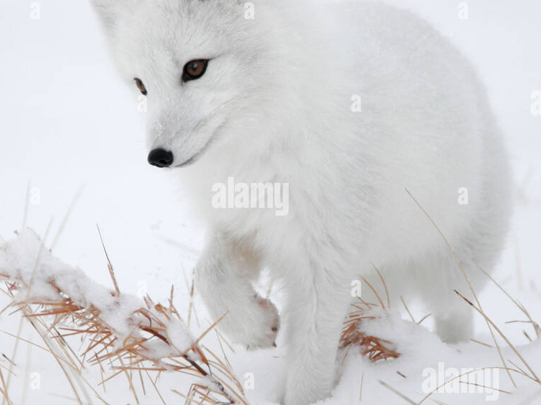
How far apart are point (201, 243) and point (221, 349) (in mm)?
2755

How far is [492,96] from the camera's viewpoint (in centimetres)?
750

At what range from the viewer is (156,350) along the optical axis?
202 cm

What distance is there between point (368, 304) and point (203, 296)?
67cm

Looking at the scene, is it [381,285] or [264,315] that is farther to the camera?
[381,285]

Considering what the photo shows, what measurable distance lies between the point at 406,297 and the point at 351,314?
2.72 feet

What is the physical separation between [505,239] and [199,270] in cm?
167

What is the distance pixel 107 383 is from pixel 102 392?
0.35ft

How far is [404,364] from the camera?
2910 millimetres

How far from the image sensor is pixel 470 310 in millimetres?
3872

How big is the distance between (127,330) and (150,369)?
0.12 metres

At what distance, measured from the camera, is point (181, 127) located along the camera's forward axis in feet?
8.04

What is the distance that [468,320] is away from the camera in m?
3.87

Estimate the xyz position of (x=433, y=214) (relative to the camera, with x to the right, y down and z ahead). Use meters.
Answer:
(0.69, 0.05, 3.26)

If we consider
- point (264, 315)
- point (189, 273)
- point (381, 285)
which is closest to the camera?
point (264, 315)

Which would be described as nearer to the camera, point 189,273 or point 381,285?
point 381,285

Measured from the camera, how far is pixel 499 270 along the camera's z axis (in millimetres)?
5119

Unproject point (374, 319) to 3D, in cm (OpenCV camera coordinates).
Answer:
(41, 47, 303)

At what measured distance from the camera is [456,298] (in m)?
3.74

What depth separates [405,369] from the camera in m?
2.88

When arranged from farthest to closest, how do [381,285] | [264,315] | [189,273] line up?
[189,273] > [381,285] > [264,315]

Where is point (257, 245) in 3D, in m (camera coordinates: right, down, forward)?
(-0.05, 0.17, 2.94)
